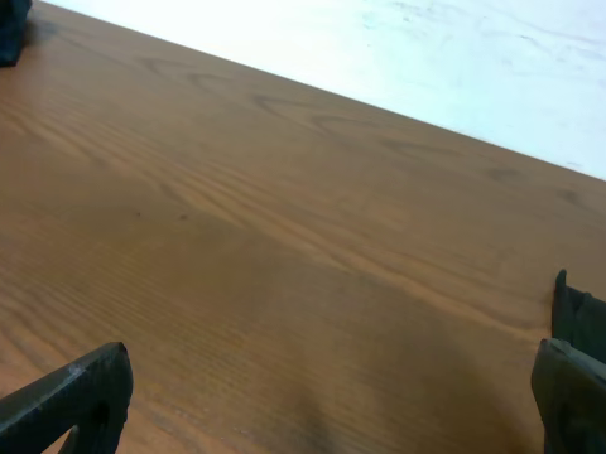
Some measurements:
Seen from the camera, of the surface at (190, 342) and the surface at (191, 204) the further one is the surface at (191, 204).
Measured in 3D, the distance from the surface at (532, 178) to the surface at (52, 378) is 55 centimeters.
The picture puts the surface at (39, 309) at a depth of 28 centimeters.
